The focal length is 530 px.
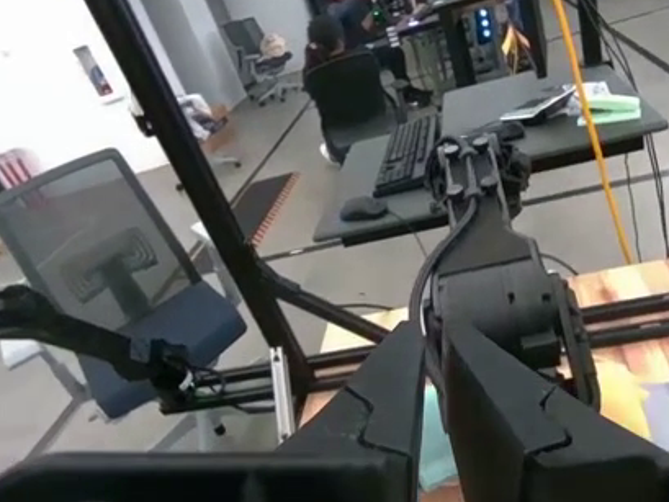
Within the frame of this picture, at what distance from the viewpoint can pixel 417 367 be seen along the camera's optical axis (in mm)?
80

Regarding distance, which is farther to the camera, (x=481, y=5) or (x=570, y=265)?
(x=481, y=5)

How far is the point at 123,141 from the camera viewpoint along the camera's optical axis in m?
5.81

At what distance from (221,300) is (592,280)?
1340mm

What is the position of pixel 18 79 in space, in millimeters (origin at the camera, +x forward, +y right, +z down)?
(5130, -2873, -1579)

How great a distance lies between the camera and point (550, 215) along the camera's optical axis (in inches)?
110.18

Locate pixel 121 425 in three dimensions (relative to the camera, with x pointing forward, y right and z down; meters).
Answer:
(2.416, -0.924, 0.770)

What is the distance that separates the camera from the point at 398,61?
3.74 m

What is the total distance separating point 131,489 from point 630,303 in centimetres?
88.1

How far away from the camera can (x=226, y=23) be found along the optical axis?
6207 mm

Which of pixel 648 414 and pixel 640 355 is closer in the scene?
pixel 648 414

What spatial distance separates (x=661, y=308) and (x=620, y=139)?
0.41 metres

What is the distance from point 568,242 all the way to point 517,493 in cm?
271.4

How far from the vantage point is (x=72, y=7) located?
17.670 feet

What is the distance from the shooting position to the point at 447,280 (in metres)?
0.29

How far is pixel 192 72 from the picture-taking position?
20.033ft

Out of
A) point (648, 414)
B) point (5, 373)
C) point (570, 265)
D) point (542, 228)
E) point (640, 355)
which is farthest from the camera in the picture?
point (5, 373)

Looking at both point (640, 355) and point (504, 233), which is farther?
point (640, 355)

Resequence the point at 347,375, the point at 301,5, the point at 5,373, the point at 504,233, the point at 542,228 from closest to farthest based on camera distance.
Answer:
the point at 504,233, the point at 347,375, the point at 542,228, the point at 5,373, the point at 301,5

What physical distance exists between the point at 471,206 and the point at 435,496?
404 mm

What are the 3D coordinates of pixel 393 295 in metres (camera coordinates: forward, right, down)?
(2.650, 0.304, 0.222)

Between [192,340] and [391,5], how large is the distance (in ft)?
11.34

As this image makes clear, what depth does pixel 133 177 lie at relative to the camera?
200.1 centimetres
